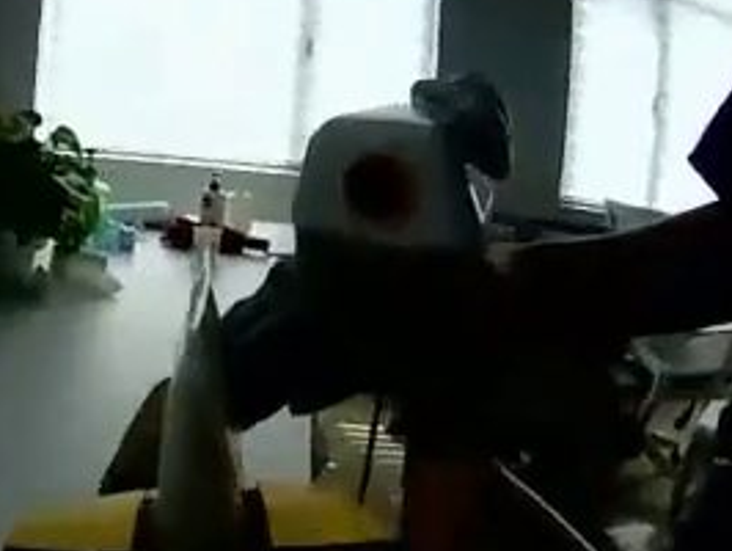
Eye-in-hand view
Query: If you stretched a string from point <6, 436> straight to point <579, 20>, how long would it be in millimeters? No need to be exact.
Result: About 2762 mm
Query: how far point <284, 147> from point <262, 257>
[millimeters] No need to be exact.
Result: About 1069 mm
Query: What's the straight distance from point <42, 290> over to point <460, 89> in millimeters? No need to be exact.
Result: About 984 mm
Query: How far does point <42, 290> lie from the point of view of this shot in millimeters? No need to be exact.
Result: About 967 mm
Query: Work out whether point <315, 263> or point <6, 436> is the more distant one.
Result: Point <6, 436>
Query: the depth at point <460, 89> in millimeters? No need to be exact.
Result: About 229 mm
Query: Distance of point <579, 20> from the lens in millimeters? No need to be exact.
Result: About 2457 mm
